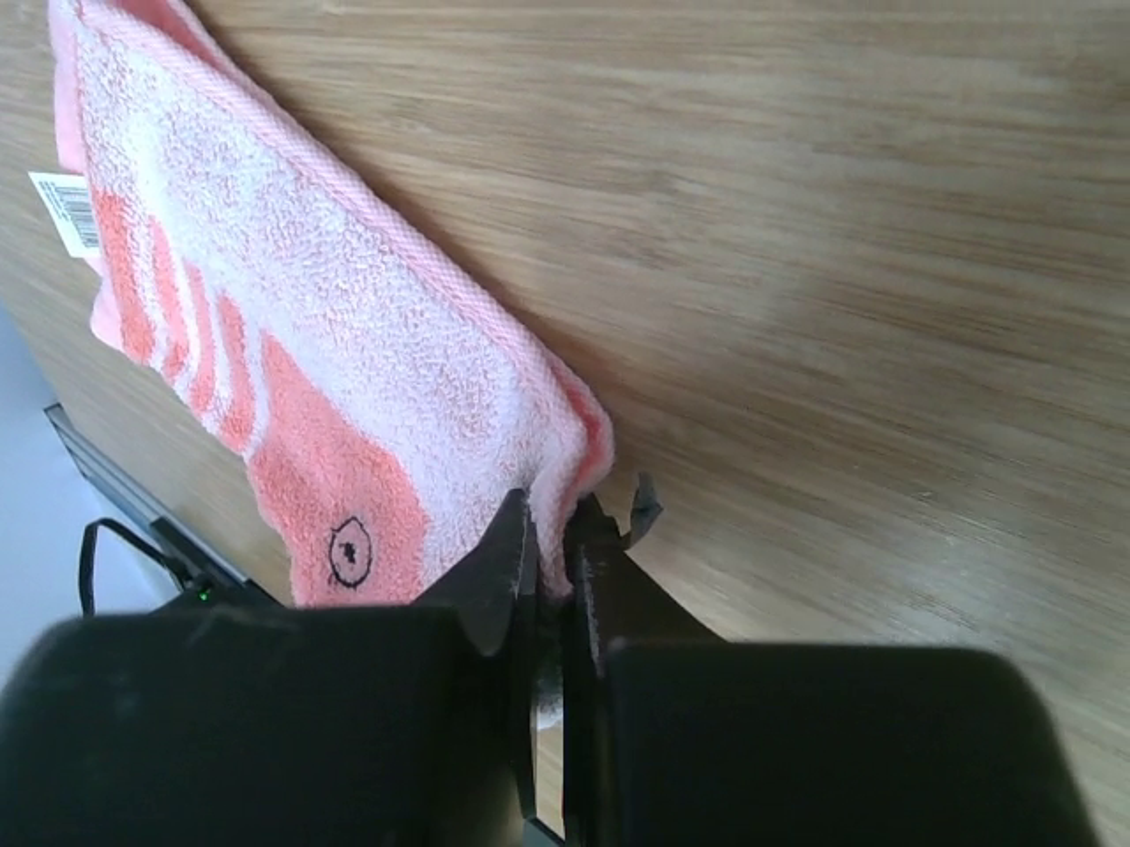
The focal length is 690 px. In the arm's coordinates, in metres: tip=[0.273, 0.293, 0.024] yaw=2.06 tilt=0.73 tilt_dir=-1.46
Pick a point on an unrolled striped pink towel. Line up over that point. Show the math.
Unrolled striped pink towel: pixel (382, 401)
Going straight down, the gripper lands at: (587, 480)
Offset right in the picture ≈ -0.050 m
Offset up in the picture ≈ 0.008 m
Picture right, in the arm's axes = (cos(yaw), sin(yaw)) = (cos(2.06), sin(2.06)) = (-0.470, 0.883)
Picture up, in the arm's axes = (-sin(yaw), cos(yaw)) = (-0.883, -0.470)
Move = offset right × picture right + offset up × picture up = -0.050 × (-0.470, 0.883) + 0.008 × (-0.883, -0.470) = (0.016, -0.048) m
Goal = tip + move = (0.273, 0.293) + (0.016, -0.048) = (0.289, 0.245) m
Length of the move = √(0.016² + (-0.048)²) = 0.051 m
Already lined up (within 0.02 m)? 0.051 ≥ 0.02, so no
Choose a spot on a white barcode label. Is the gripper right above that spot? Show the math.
White barcode label: pixel (64, 193)
Going straight down, the gripper lands at: (587, 480)
Offset right in the picture ≈ -0.275 m
Offset up in the picture ≈ 0.011 m
Picture right, in the arm's axes = (cos(yaw), sin(yaw)) = (cos(2.06), sin(2.06)) = (-0.470, 0.883)
Picture up, in the arm's axes = (-sin(yaw), cos(yaw)) = (-0.883, -0.470)
Move = offset right × picture right + offset up × picture up = -0.275 × (-0.470, 0.883) + 0.011 × (-0.883, -0.470) = (0.120, -0.248) m
Goal = tip + move = (0.273, 0.293) + (0.120, -0.248) = (0.393, 0.045) m
Length of the move = √(0.120² + (-0.248)²) = 0.276 m
Lined up (within 0.02 m)? 0.276 ≥ 0.02, so no
